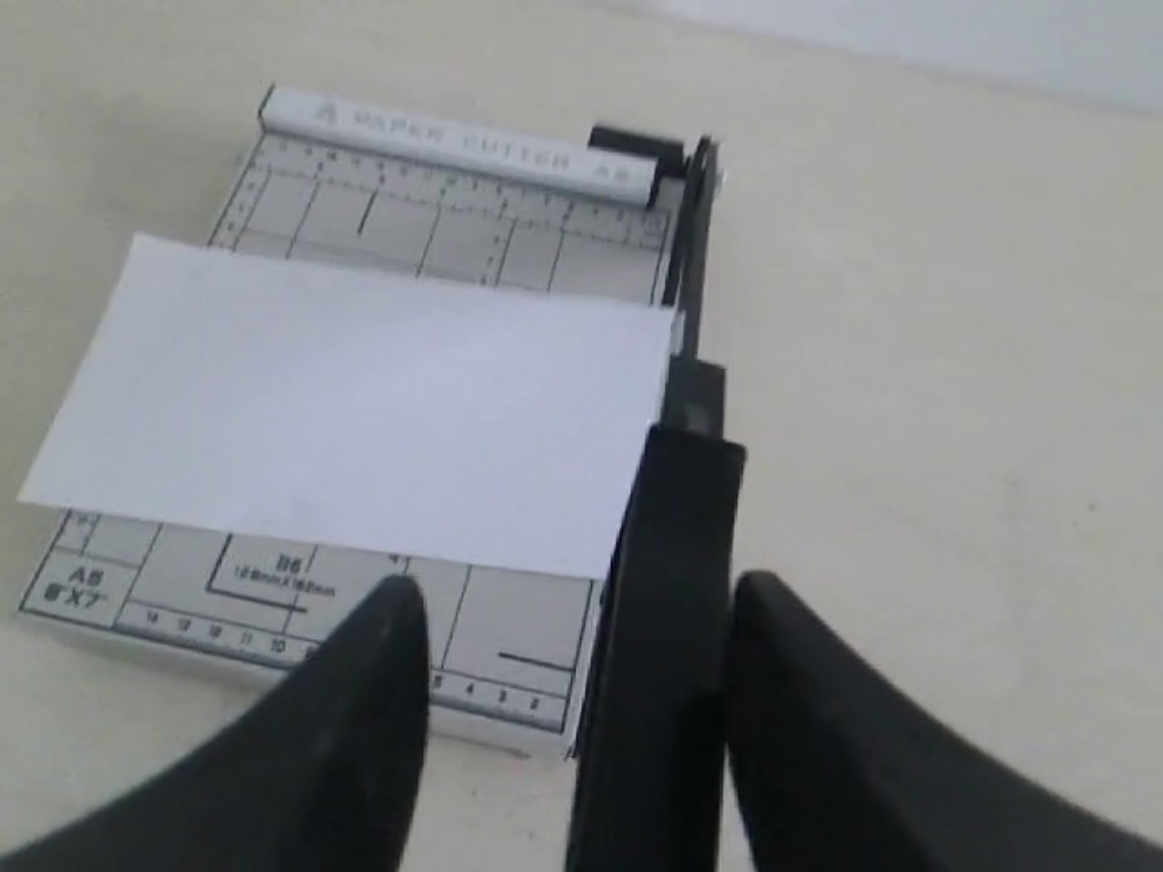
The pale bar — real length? 17.3 cm.
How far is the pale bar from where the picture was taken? 38.5 cm.
